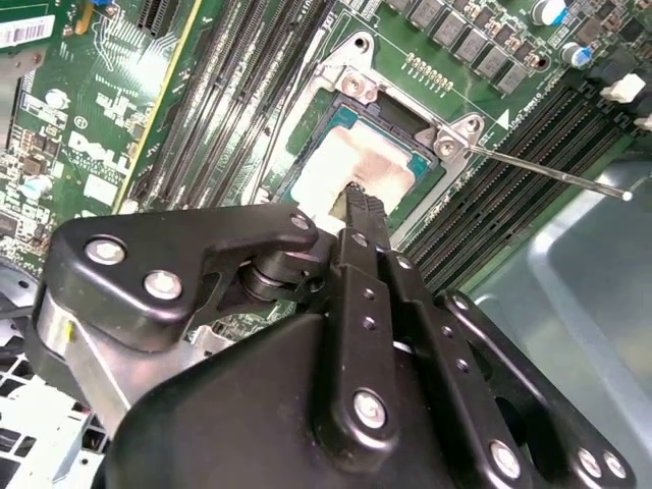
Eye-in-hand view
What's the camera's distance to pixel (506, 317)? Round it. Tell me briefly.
19 cm or so.

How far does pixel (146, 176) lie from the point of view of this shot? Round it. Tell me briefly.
About 17 cm.

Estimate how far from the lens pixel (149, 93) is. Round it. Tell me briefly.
I'd say 16 cm.

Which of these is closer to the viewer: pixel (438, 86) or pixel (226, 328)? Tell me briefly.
Pixel (438, 86) is in front.

